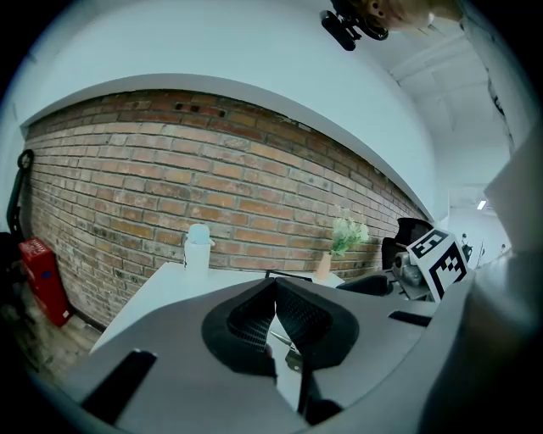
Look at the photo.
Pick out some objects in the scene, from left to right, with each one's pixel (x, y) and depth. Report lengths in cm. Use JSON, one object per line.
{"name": "white bottle", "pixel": [198, 245], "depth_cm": 34.9}
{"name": "flower vase", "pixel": [323, 268], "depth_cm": 54.9}
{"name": "black chair", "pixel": [377, 284], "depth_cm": 16.3}

